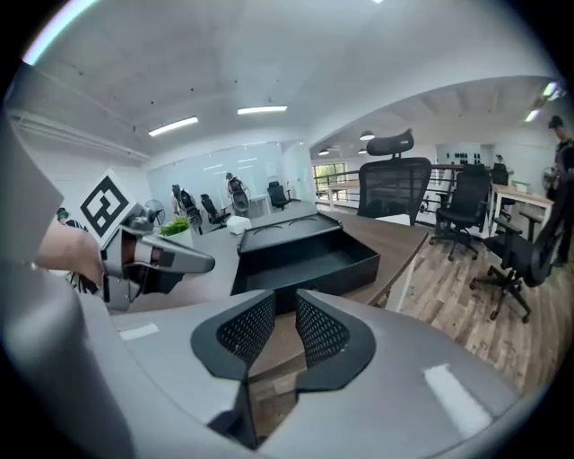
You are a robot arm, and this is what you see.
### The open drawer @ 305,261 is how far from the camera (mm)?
I'd say 307 millimeters.

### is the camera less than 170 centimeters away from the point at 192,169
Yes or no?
No

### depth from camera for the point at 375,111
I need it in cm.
The point at 375,111 sits about 185.5 centimeters away.

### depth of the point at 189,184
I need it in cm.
The camera is 330.6 centimeters from the point at 189,184.

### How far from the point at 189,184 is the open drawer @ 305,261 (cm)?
They're about 432.5 centimeters apart.

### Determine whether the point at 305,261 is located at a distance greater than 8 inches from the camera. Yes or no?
Yes

